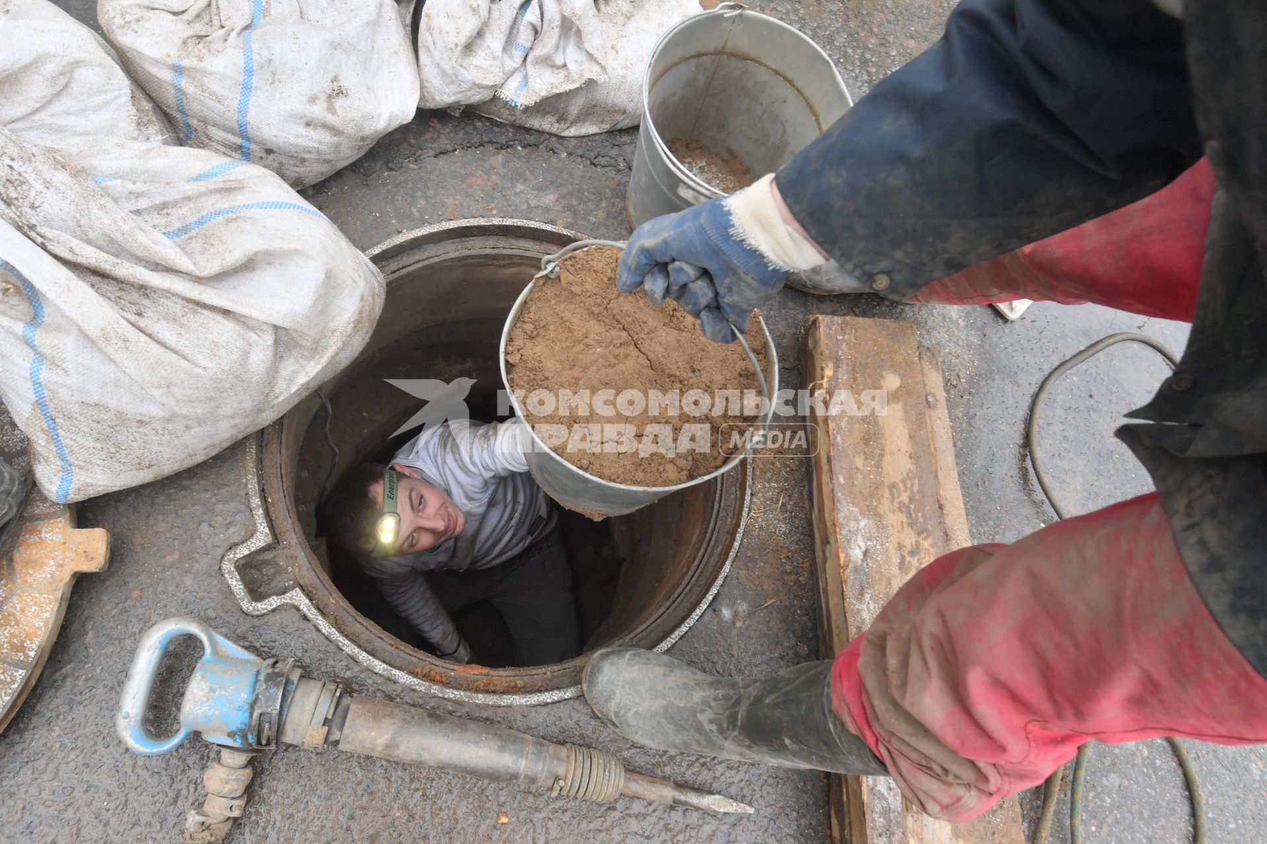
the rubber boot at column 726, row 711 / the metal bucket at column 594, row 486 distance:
0.267 meters
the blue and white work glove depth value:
0.679 meters
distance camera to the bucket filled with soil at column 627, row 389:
0.812 meters
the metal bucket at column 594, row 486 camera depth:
0.820 meters
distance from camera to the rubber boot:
0.795 meters
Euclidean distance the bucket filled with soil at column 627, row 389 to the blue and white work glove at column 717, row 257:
0.190 meters
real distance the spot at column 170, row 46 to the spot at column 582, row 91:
0.484 meters
